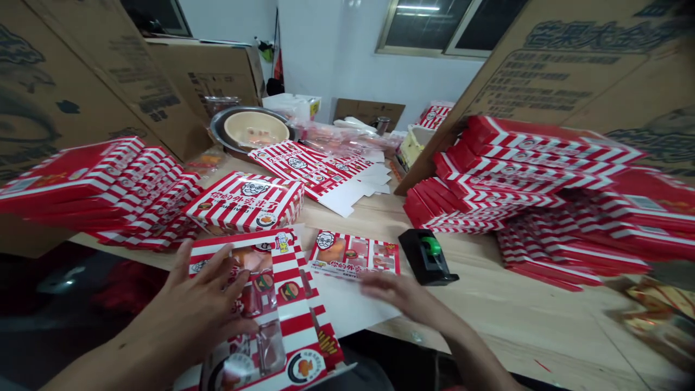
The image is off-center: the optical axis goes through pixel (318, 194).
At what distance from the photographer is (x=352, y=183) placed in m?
0.627

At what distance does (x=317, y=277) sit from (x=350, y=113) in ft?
6.834

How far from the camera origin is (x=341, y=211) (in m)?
0.537

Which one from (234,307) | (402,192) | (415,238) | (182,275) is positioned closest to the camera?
(182,275)

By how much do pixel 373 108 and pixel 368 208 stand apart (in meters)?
1.714

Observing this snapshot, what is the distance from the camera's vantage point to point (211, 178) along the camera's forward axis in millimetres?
609

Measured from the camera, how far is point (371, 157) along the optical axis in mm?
777

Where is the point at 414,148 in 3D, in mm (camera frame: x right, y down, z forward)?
(308, -195, 549)

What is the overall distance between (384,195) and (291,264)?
0.499 meters

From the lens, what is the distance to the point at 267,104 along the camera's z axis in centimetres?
85.0

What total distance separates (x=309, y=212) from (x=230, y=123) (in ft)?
2.221

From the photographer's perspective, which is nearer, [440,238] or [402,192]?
[440,238]

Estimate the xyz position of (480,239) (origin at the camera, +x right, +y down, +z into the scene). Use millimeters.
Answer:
(470, 176, 496)

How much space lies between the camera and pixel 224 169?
26.02 inches

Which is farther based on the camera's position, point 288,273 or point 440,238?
point 440,238

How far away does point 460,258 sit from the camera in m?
0.451

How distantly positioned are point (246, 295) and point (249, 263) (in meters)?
0.050

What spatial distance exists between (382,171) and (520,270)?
52.7 cm

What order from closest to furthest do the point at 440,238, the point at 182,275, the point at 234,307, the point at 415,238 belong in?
1. the point at 182,275
2. the point at 234,307
3. the point at 415,238
4. the point at 440,238

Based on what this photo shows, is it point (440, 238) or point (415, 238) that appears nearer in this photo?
point (415, 238)

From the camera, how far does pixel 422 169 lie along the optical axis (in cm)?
51.5

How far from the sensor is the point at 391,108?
5.504 feet

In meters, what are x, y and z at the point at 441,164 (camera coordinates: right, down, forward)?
(0.295, -0.096, 0.411)
